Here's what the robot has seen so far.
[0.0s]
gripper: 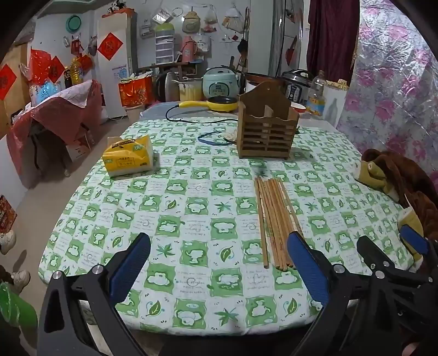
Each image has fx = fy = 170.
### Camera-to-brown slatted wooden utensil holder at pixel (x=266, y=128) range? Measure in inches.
15.1 in.

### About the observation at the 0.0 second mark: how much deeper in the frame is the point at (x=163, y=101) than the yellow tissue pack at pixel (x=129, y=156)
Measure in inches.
25.0 in.

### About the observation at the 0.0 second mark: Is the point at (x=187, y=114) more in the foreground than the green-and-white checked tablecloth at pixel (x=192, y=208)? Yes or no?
No.

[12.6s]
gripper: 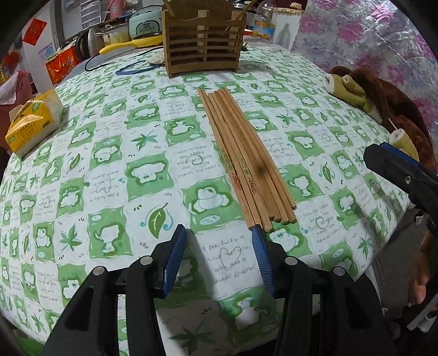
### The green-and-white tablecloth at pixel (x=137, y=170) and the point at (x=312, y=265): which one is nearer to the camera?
The point at (x=312, y=265).

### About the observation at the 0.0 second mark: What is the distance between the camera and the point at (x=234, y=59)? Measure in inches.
74.7 in.

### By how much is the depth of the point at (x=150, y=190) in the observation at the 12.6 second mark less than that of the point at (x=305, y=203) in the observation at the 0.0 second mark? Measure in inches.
7.2 in.

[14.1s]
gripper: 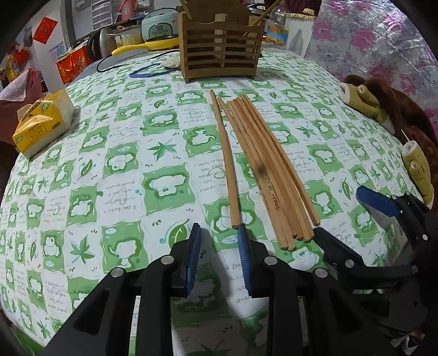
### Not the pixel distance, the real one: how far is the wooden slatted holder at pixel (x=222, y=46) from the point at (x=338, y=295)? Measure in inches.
13.1 in.

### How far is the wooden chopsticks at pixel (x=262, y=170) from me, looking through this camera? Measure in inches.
6.2 in.

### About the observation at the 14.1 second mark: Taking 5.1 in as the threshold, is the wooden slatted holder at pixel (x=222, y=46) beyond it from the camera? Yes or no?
Yes.

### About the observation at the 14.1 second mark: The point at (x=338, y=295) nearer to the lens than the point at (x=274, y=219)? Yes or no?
Yes.

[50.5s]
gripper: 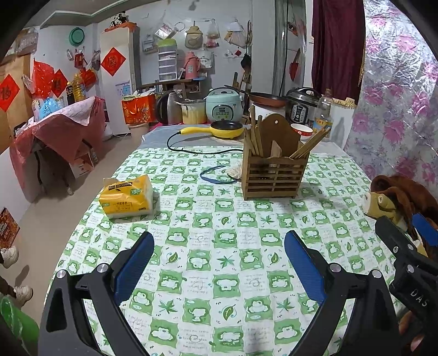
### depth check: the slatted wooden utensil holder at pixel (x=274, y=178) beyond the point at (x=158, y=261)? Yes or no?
Yes.

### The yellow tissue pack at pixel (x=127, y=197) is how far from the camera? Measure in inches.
12.8 in.

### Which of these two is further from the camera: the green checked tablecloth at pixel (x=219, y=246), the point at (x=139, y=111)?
The point at (x=139, y=111).

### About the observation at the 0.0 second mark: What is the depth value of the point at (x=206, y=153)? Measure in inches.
17.3 in.

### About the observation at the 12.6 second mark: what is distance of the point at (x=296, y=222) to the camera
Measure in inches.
5.3 in.

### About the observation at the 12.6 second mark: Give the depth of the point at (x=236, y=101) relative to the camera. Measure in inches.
8.7 in.

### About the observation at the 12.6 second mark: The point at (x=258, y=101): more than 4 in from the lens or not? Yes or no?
Yes.

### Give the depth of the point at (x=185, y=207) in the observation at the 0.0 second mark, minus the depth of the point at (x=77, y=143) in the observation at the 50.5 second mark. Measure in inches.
-32.7 in.

